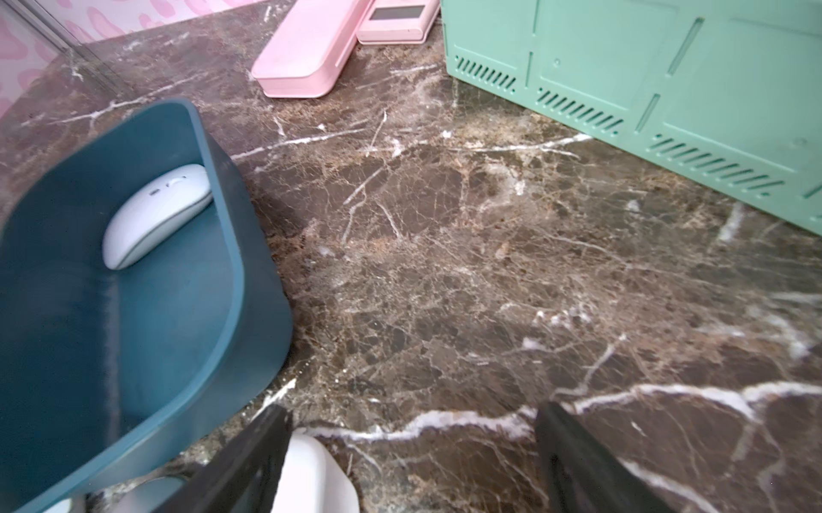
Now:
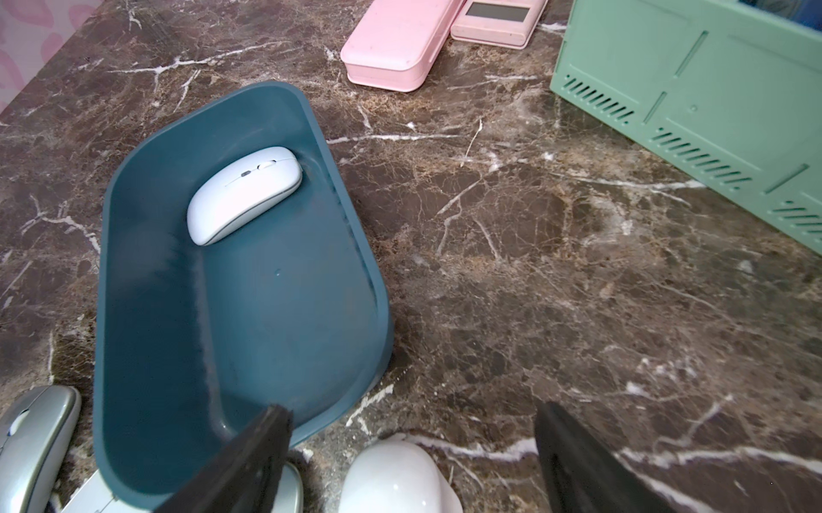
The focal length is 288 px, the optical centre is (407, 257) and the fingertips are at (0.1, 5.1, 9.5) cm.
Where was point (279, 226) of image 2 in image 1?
[193, 240]
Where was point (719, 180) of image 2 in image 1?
[600, 128]
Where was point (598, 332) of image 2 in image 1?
[494, 293]
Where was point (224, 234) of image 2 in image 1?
[138, 256]
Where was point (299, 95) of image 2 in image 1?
[190, 107]
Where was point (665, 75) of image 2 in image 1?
[526, 35]
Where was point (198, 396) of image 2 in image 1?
[97, 422]
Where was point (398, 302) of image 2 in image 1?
[304, 295]
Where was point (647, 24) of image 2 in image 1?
out of view
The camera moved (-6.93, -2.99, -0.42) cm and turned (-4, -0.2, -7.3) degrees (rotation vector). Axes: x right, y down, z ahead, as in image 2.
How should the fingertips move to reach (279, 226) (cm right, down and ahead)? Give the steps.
Match in image 1: (193, 240)
Lens distortion: small
Without the rotation = (193, 240) rotated by (4, 0.2, 7.3) degrees = (198, 193)
Parallax in x = 198 - 279 = -81 px
Pixels from centre = 198 - 407 = -209 px
Depth = (focal length · move right - pixels from centre · move ahead) / parallax = (288 · (-6.93) - (-209) · (-0.42)) / (-81) = (-1995.84 - 87.78) / (-81) = -2083.62 / (-81) = 25.7 cm
Right of the camera ≈ -11.5 cm
Down from the camera ≈ -2.6 cm
Offset = (right, down, depth) - fingertips = (-11.5, -2.6, 25.7) - (0.1, 5.1, 9.5) = (-11.6, -7.7, 16.2) cm
Would the fingertips close on that exact spot? no
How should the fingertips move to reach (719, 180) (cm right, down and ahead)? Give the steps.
Match in image 1: (600, 128)
Lens distortion: small
Without the rotation = (600, 128) rotated by (4, 0.2, 7.3) degrees = (624, 130)
Parallax in x = 624 - 719 = -95 px
Pixels from centre = 624 - 407 = 217 px
Depth = (focal length · move right - pixels from centre · move ahead) / parallax = (288 · (-6.93) - 217 · (-0.42)) / (-95) = (-1995.84 - (-91.14)) / (-95) = -1904.7 / (-95) = 20.0 cm
Right of the camera ≈ 21.7 cm
Down from the camera ≈ -5.0 cm
Offset = (right, down, depth) - fingertips = (21.7, -5.0, 20.0) - (0.1, 5.1, 9.5) = (21.6, -10.1, 10.5) cm
Would the fingertips close on that exact spot? no
